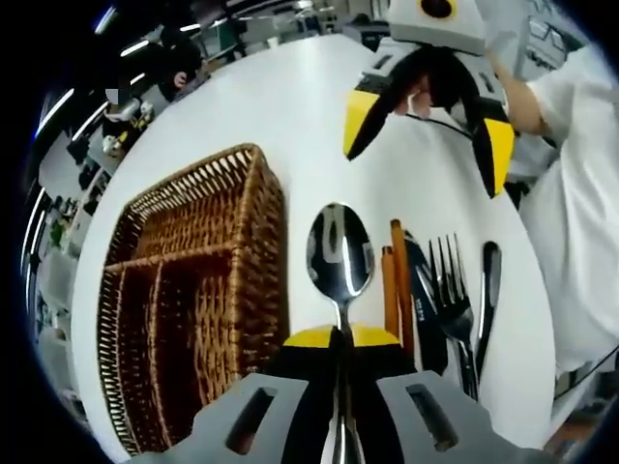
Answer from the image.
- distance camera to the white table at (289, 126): 9.3 inches
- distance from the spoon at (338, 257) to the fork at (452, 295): 3.2 inches
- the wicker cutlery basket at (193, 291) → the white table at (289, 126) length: 8.8 inches
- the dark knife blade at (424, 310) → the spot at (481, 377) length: 2.8 inches
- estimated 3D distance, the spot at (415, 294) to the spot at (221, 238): 6.4 inches
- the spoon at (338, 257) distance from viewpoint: 5.1 inches
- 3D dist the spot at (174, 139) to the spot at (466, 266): 22.6 inches
